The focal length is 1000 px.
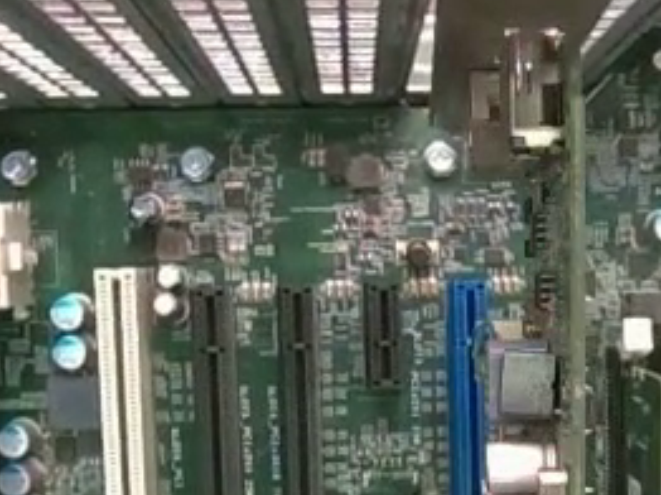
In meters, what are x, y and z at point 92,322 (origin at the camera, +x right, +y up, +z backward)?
(-0.056, -0.018, -0.245)

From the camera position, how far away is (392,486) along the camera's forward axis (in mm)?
242

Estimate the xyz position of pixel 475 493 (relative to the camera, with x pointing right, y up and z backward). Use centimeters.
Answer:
(3.5, -5.9, -23.2)

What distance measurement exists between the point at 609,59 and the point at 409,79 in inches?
1.78

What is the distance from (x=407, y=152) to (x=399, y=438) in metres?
0.070

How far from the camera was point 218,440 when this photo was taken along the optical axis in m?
0.243

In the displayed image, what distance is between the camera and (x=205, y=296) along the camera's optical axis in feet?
0.779

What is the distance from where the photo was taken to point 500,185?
245 mm

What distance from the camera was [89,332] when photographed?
24.5cm

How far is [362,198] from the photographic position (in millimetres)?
247

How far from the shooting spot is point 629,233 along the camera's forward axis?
0.243m

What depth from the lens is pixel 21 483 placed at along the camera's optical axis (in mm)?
237

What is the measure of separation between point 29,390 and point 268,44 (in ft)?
0.360

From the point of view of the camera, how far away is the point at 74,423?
241mm

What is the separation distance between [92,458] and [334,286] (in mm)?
72

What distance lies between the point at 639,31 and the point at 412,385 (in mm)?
103

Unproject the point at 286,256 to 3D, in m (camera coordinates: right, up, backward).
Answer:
(-0.010, -0.003, -0.246)

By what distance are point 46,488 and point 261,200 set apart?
87 millimetres
